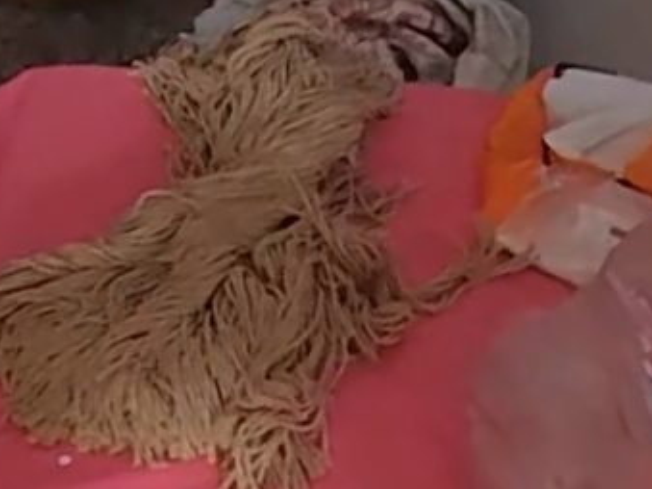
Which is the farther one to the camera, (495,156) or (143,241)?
(495,156)

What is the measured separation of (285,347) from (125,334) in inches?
2.86

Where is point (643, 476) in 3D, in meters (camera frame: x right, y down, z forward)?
(0.111, 0.081, 0.387)

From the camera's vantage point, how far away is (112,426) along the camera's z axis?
0.452 m

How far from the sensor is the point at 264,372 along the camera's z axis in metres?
0.455

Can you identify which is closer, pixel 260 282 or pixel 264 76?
pixel 260 282

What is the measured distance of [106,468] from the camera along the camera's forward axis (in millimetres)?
445

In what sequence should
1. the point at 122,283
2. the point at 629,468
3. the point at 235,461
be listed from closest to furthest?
the point at 629,468
the point at 235,461
the point at 122,283

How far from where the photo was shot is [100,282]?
494 millimetres

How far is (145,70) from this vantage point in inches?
26.35

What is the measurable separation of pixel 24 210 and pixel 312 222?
0.191 metres

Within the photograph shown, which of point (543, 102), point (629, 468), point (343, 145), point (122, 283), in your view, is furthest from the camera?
point (543, 102)

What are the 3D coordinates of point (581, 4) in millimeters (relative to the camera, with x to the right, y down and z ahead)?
(283, -266, 1228)

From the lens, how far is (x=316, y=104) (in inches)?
23.84

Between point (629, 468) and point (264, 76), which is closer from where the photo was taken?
point (629, 468)

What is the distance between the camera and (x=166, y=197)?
51.6cm

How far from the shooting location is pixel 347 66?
0.690 m

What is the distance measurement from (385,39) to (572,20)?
21.0 centimetres

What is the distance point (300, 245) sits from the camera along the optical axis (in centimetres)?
52.2

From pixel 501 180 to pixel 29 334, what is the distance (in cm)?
28.4

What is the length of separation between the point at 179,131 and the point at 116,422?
9.72 inches

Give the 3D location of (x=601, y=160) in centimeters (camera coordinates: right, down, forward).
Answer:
(14.9, -4.5, 60.0)

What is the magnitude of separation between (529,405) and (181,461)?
0.146 m
